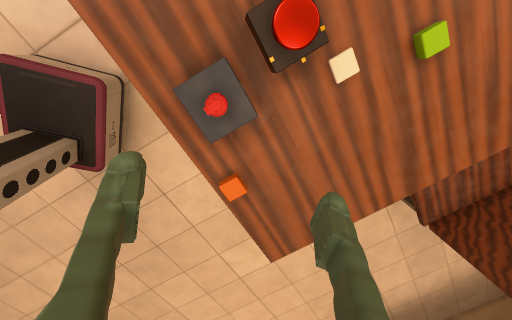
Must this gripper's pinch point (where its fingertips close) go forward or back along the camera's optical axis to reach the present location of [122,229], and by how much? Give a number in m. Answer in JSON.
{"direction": "back", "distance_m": 0.048}

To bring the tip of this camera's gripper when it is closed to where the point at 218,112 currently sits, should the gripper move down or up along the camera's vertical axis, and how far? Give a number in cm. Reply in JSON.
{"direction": "up", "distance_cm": 9.8}

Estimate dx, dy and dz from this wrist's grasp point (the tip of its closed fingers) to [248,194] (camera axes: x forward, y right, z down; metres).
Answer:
(0.398, -0.006, 0.062)

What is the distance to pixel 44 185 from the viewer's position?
1272 mm

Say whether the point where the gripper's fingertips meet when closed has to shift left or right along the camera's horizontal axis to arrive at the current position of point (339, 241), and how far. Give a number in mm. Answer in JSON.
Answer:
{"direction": "right", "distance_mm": 51}

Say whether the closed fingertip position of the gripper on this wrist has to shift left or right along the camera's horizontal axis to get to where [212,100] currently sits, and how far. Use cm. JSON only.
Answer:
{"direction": "left", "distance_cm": 5.8}

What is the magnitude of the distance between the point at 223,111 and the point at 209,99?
2.9cm

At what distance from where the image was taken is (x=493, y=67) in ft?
1.522

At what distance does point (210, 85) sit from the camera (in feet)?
1.190

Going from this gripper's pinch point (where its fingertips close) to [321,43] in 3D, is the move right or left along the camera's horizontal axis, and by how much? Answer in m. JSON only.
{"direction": "right", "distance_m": 0.118}

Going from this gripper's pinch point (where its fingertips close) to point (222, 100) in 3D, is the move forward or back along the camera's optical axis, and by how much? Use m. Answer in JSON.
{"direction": "forward", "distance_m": 0.224}

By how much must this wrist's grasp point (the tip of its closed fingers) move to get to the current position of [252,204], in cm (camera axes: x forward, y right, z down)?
(41.1, 0.3, 8.9)

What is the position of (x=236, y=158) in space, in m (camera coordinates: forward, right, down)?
(0.492, -0.043, -0.003)

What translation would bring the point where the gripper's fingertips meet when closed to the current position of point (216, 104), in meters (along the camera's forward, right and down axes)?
(0.224, -0.052, -0.109)

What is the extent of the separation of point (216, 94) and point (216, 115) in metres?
0.034

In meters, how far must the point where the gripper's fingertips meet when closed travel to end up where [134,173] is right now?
0.056

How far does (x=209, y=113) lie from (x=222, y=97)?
0.033 metres

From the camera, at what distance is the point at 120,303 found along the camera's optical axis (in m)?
1.706

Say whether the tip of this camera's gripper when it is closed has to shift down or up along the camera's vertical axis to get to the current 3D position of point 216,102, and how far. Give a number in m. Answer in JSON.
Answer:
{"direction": "up", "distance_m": 0.112}

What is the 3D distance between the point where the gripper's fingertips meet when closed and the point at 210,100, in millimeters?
258
